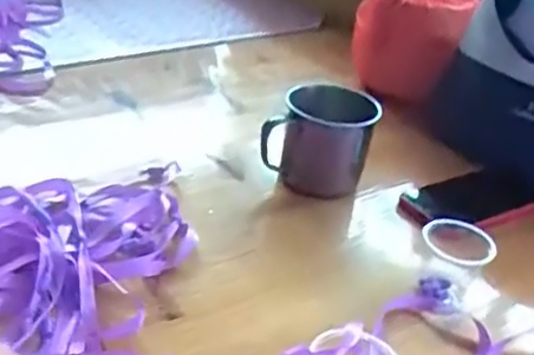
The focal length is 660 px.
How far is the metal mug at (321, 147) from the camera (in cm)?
61.5
